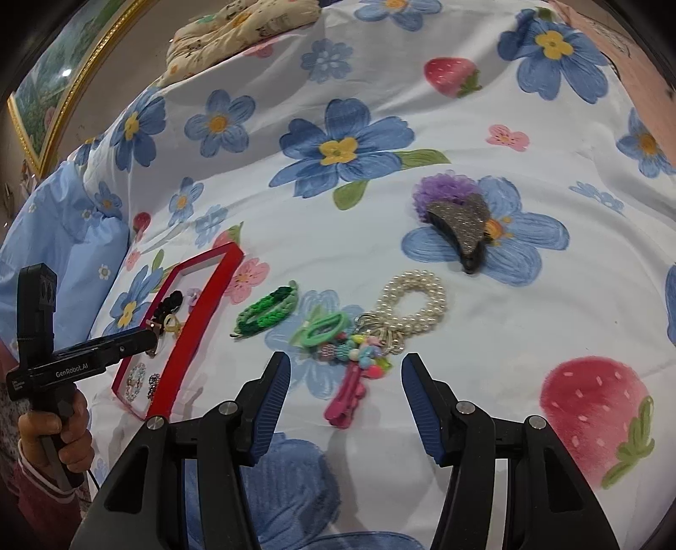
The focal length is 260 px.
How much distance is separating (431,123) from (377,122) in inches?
4.30

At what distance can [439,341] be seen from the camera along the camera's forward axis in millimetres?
189

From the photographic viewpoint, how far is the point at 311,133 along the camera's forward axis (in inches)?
18.61

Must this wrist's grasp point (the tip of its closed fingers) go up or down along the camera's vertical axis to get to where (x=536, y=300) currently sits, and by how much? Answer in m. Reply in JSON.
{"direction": "up", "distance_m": 0.028}

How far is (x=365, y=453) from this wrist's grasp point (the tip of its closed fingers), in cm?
7.8

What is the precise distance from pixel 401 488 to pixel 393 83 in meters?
0.598

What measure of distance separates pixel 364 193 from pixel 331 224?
0.069m

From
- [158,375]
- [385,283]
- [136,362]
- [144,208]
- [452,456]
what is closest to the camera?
[452,456]

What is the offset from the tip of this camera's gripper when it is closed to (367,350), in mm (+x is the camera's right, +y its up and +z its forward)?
(18, -10, 66)

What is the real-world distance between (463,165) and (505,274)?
214 millimetres

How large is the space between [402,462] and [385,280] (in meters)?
0.161

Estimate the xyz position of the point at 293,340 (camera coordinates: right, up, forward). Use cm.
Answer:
(-4.8, -4.8, 24.4)

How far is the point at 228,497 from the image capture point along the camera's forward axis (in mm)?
41

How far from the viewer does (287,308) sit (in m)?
0.265

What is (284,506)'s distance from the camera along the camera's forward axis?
0.427ft

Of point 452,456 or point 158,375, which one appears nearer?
point 452,456

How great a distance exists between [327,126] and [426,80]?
0.750 feet

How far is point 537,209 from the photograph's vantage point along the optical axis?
225 mm

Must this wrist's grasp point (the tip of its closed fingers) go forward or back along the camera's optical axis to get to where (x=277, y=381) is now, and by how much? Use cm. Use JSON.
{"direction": "back", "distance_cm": 3.2}

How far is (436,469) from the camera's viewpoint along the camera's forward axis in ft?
0.413

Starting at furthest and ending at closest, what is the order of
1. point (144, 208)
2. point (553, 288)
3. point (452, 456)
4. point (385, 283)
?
point (144, 208) → point (385, 283) → point (553, 288) → point (452, 456)

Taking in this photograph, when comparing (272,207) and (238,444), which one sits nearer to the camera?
(238,444)

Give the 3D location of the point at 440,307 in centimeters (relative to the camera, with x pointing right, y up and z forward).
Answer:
(7.9, -1.4, 20.2)

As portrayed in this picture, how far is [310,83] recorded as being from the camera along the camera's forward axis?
1.350 feet

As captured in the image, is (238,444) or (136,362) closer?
(238,444)

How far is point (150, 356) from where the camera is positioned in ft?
1.103

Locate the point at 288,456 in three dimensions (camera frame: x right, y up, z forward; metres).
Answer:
(-0.037, -0.113, 0.149)
